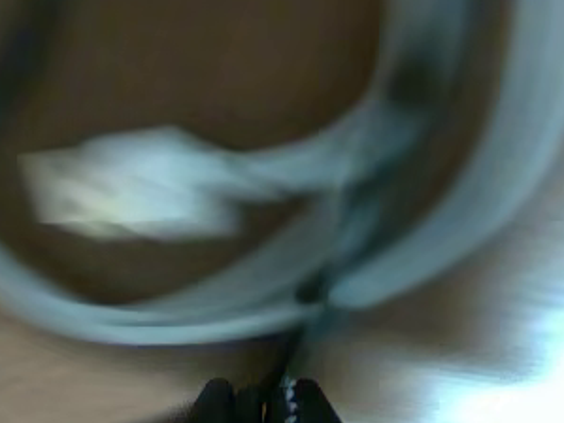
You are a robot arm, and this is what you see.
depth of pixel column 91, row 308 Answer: ~110 mm.
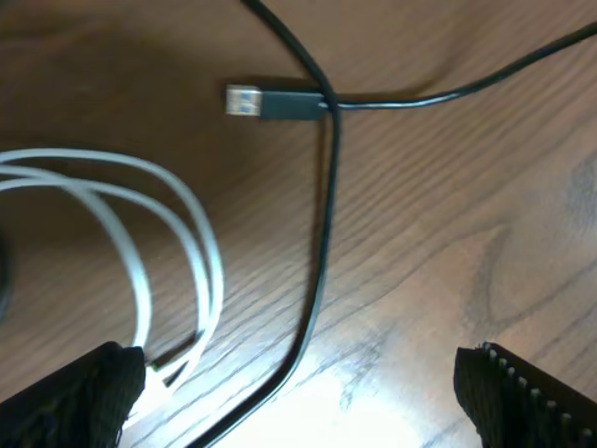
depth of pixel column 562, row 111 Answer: ~221 mm.
